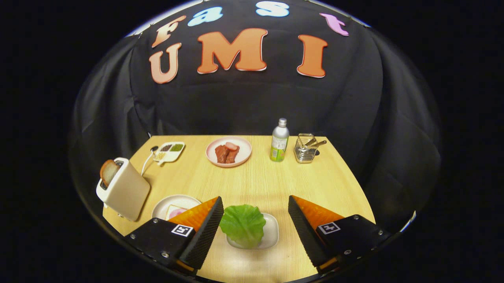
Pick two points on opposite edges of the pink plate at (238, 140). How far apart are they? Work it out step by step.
Physical span ~ 20.9 cm
Opposite edges: (206, 156), (251, 147)
Apparent span = sqrt((251 - 206)**2 + (156 - 147)**2) = 46 px
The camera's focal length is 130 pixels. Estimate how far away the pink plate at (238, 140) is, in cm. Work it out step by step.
Distance = focal length * physical span / apparent span = 130 * 20.9 / 46 = 59.1 cm
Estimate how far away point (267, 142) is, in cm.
68.0
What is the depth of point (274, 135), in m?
0.461
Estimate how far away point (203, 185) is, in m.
0.411
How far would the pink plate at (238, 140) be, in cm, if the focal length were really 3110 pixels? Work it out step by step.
Distance = focal length * physical span / apparent span = 3110 * 20.9 / 46 = 1413.0 cm
